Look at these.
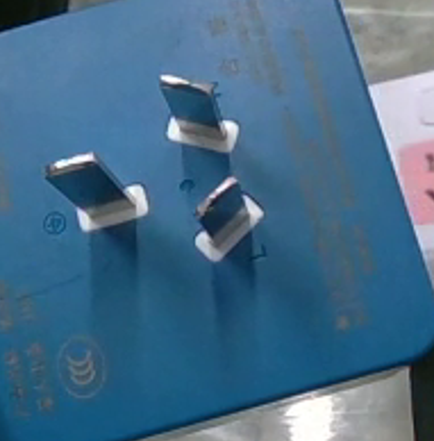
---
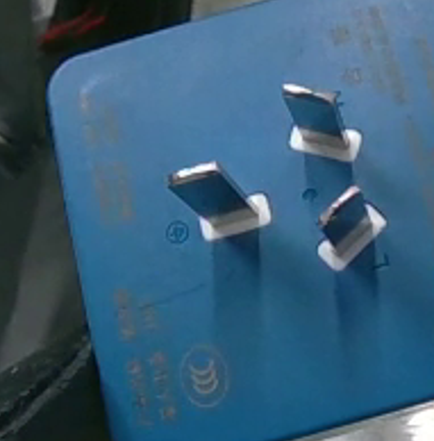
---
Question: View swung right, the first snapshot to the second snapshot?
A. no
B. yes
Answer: A

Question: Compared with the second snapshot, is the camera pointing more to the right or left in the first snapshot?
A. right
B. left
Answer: A

